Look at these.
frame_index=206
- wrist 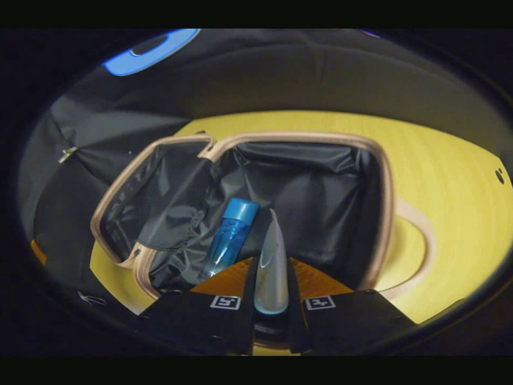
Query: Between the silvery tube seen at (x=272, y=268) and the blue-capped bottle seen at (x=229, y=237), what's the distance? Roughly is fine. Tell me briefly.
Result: Roughly 3 inches in a straight line.
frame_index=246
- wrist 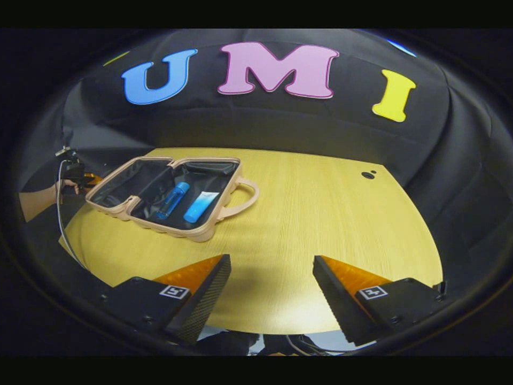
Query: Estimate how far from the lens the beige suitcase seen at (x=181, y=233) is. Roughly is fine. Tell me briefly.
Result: I'd say 12 inches.
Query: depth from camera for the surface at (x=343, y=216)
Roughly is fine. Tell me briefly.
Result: Its depth is about 16 inches.
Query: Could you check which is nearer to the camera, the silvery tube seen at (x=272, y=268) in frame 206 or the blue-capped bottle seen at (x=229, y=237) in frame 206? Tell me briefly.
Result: I'd say the silvery tube.
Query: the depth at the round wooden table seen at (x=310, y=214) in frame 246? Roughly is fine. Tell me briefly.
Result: The depth is 16 inches.
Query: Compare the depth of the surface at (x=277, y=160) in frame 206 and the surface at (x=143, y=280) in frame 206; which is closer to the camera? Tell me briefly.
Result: It looks like the surface at (x=143, y=280) in frame 206 is nearer.
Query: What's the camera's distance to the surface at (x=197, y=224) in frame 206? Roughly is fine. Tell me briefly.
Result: About 8 inches from the camera.
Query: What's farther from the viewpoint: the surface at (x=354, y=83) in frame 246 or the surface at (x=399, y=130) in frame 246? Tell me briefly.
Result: The surface at (x=399, y=130) in frame 246 is the farther one.
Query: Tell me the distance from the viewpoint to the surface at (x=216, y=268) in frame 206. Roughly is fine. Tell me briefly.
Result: Its depth is about 6 inches.
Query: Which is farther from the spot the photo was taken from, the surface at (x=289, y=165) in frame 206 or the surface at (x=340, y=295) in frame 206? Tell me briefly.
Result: The surface at (x=289, y=165) in frame 206, by depth.
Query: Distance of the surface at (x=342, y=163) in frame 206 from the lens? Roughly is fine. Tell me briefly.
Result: Maybe 7 inches.
